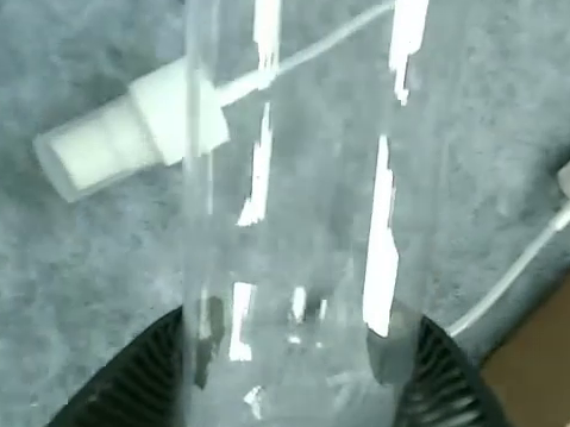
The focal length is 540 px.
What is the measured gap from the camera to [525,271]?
198mm

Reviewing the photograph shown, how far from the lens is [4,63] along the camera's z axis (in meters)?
0.129

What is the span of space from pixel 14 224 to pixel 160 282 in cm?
4.0

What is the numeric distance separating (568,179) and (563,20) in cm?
5.3

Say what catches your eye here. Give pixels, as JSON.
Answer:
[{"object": "clear bottle", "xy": [302, 165]}]

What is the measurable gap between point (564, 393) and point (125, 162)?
148 mm

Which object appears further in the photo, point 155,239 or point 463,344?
point 463,344

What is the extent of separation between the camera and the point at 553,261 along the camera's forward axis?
0.202m

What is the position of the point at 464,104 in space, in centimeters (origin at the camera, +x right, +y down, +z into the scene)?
(5.7, -3.5, 17.0)

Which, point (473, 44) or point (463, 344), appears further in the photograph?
point (463, 344)

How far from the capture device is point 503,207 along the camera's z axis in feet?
0.612

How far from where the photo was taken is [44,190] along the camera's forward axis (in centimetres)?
13.8

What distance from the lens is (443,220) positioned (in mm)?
179

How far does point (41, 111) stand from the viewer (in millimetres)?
134

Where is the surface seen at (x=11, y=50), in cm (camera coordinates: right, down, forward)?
(-6.5, -3.9, 12.8)

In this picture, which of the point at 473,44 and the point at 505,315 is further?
the point at 505,315

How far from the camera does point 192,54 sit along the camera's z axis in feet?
0.463

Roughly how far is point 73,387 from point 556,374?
149 mm
